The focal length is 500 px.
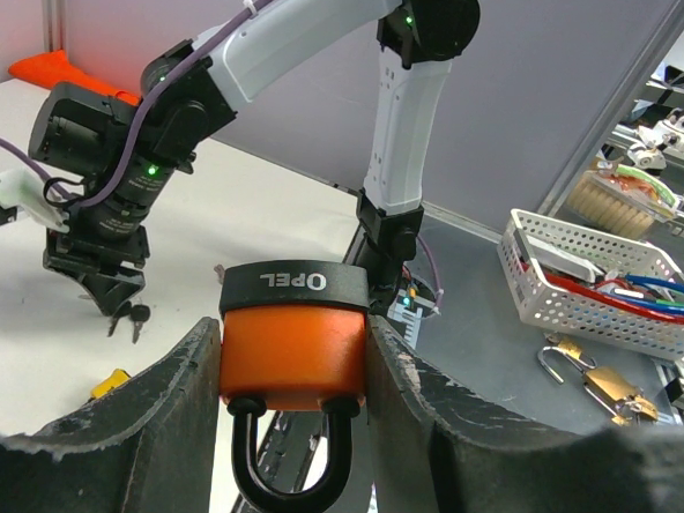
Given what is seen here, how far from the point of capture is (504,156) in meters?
0.915

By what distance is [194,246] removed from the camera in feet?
2.237

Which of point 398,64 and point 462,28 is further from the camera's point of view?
point 398,64

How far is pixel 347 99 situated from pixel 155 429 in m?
0.911

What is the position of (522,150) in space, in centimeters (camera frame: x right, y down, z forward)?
(31.4, -18.5, 90.2)

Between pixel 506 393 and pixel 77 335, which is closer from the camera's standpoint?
pixel 77 335

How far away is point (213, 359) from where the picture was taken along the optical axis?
0.123 metres

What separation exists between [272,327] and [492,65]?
2.676 feet

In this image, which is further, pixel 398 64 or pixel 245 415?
pixel 398 64

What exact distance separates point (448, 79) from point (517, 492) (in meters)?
0.889

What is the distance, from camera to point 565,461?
0.043m

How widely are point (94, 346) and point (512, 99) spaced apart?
29.17 inches

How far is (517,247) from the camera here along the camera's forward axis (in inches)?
33.05

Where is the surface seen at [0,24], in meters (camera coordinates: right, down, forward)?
(-0.613, -0.417, 0.845)

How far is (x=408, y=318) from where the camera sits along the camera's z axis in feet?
2.313

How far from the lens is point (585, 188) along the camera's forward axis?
1037 millimetres

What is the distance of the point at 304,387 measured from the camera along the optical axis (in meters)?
0.132
